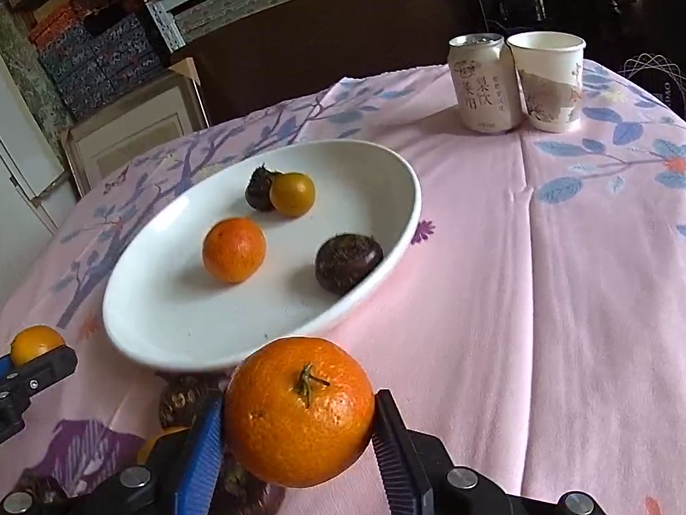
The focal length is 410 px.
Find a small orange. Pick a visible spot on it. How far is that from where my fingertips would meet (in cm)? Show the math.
Where the fingertips would meet: pixel (304, 410), depth: about 12.9 cm
Small orange: pixel (299, 400), depth: about 10.2 cm
Forward = object depth - fingertip depth = 10.2 - 12.9 = -2.7 cm
Right of the fingertips: about -0.1 cm
Down from the fingertips: about -1.0 cm
Total distance = sqrt(forward^2 + right^2 + down^2) = sqrt((-2.7)^2 + (-0.1)^2 + (-1.0)^2) = 2.9 cm
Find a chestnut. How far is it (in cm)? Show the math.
Pixel: (347, 260)
Edge pixels: (318, 282), (372, 237)
Apparent size = sqrt((372 - 318)^2 + (282 - 237)^2) = 70 px
Real size: about 4.3 cm
Depth = focal length * real size / apparent size = 410 * 4.3 / 70 = 25.2 cm
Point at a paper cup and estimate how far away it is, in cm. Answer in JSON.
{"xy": [546, 56], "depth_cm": 24.5}
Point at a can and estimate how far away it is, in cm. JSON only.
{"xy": [480, 59], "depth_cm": 28.7}
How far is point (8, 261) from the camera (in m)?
1.176
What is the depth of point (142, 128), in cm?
121.7
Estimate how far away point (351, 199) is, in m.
0.322
